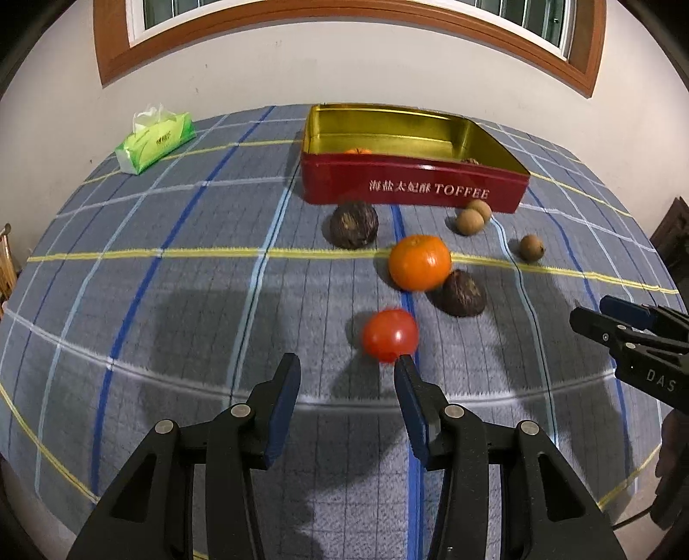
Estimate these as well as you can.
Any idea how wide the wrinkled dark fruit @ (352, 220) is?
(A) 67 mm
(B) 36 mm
(B) 36 mm
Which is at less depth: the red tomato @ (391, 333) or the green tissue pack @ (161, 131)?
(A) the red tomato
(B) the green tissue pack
(A) the red tomato
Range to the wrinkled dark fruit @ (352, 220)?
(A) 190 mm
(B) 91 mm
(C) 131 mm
(A) 190 mm
